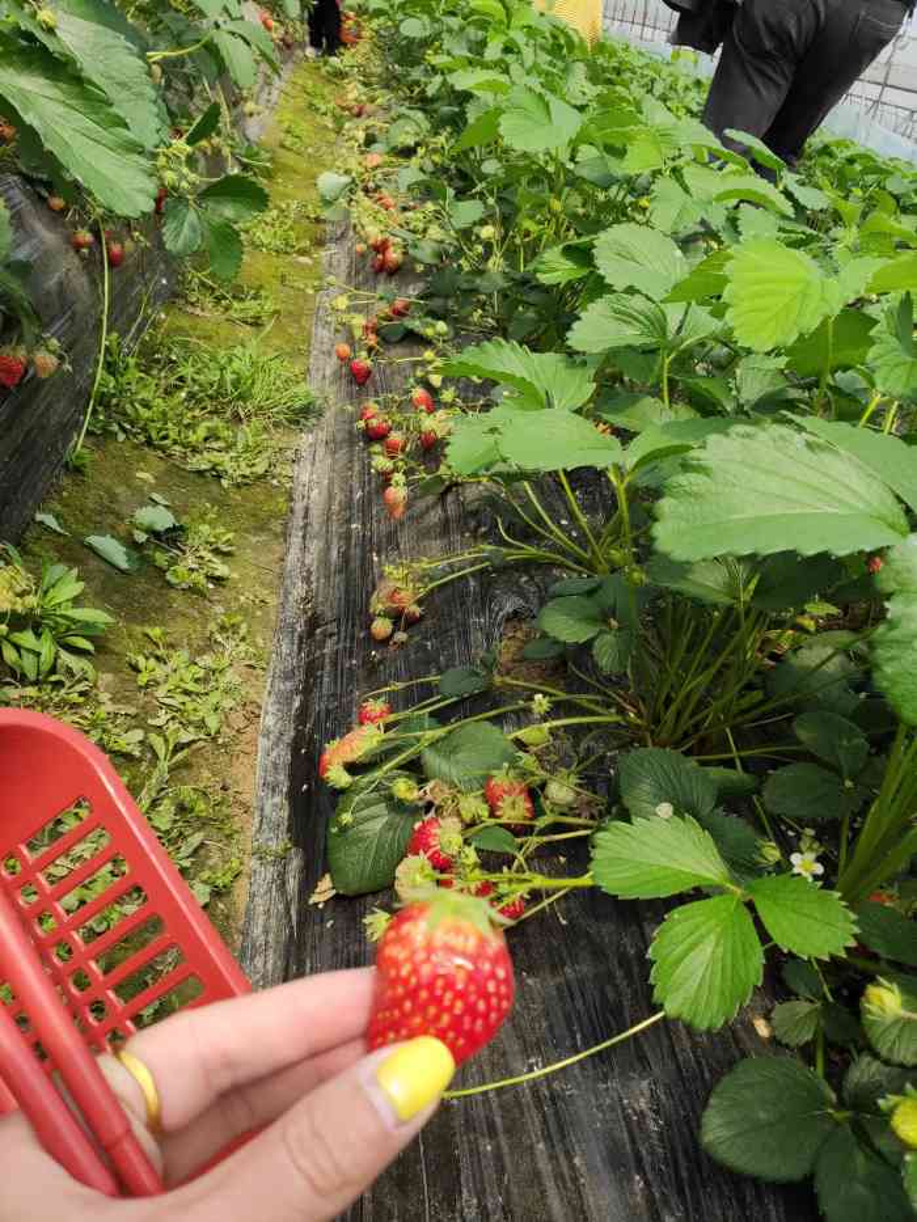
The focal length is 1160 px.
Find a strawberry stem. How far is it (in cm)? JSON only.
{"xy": [558, 1062], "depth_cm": 68.2}
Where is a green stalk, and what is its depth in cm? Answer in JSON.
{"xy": [100, 339], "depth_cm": 117.5}
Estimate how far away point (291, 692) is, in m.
0.99
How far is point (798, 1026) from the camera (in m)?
0.66
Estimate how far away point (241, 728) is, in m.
0.96
